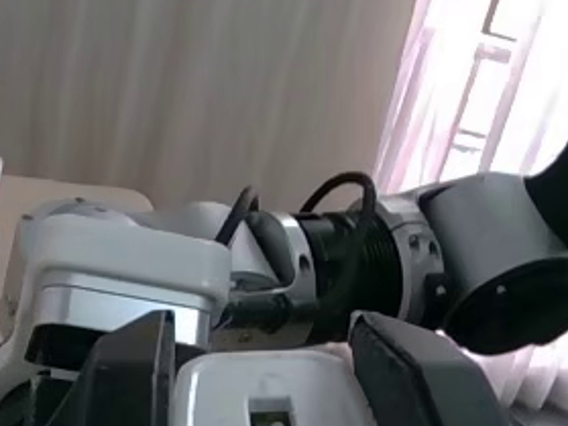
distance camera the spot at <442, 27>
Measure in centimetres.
about 152.8 cm
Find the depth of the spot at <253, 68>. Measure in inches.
about 54.3 in
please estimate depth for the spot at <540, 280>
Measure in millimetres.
about 334 mm
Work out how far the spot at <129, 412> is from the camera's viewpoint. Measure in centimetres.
about 7.1 cm
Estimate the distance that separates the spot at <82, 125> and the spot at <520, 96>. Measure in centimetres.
about 82.0 cm
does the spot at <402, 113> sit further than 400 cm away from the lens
no
